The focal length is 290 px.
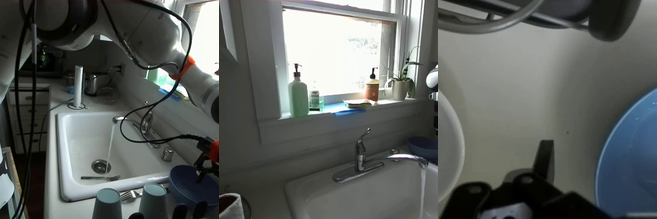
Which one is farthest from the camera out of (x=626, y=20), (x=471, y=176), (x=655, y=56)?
(x=471, y=176)

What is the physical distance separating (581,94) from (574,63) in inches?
1.09

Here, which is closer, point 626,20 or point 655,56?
point 626,20

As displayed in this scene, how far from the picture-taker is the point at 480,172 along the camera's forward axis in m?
0.282

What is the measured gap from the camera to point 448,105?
0.766 ft

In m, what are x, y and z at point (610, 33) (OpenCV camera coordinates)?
(0.027, -0.033, 0.124)

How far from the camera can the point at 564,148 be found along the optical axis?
270 mm

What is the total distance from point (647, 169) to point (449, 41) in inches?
8.30

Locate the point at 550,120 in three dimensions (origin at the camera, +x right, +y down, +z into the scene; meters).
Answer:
(0.003, 0.010, 0.265)

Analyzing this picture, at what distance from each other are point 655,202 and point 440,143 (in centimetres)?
20.7

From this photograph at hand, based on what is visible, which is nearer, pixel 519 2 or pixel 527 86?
pixel 519 2

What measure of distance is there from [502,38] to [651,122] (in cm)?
15.1

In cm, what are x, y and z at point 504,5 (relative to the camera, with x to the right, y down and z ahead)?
(-2.9, -7.1, 20.4)

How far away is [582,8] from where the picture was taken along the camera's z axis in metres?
0.209

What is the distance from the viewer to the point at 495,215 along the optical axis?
111mm

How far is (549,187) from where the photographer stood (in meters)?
0.109

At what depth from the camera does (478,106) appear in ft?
0.877

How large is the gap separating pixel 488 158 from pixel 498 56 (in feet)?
0.311

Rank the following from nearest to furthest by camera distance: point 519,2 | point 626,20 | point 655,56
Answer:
point 626,20, point 519,2, point 655,56

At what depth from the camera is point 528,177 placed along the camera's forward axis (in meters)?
0.117

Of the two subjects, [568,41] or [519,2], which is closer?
[519,2]

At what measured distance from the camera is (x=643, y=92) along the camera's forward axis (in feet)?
0.829

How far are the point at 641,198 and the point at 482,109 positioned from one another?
6.67 inches
